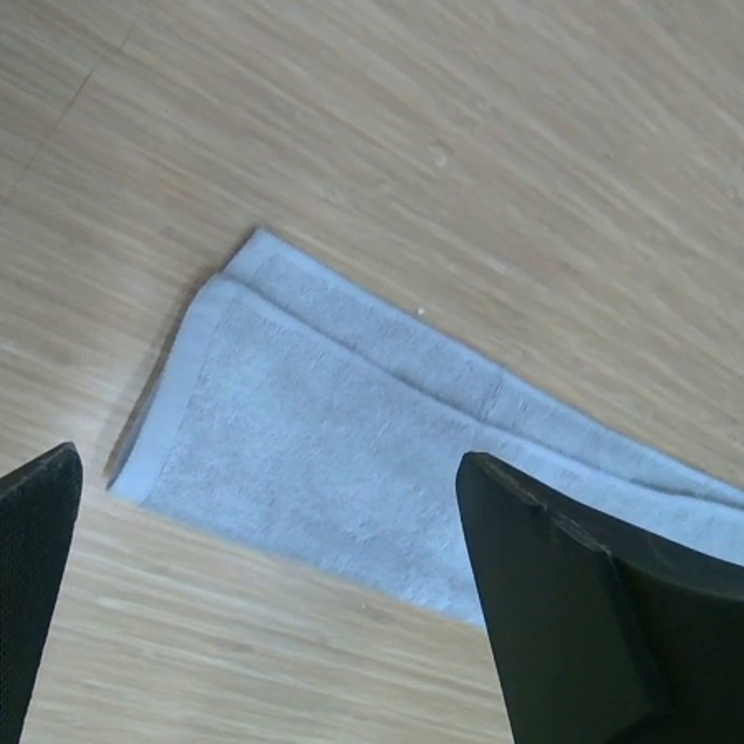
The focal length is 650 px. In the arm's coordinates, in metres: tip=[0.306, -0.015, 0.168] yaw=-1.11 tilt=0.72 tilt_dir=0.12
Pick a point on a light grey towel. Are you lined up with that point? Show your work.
Light grey towel: at (312, 418)
Going straight down, the gripper lands at: (180, 353)
Offset right in the image: about 0.063 m
Offset up in the image: about -0.035 m
Image right, in the arm's axes = (cos(yaw), sin(yaw)) = (cos(-1.11), sin(-1.11)) = (0.445, -0.896)
Image up, in the arm's axes = (-sin(yaw), cos(yaw)) = (0.896, 0.445)
Move = offset right * image right + offset up * image up = 0.063 * (0.445, -0.896) + (-0.035) * (0.896, 0.445) = (-0.003, -0.072) m
Target = tip + move = (0.306, -0.015) + (-0.003, -0.072) = (0.303, -0.087) m
Distance to move = sqrt((-0.003)^2 + (-0.072)^2) = 0.072 m
Lined up (within 0.02 m)? 0.072 >= 0.02, so no
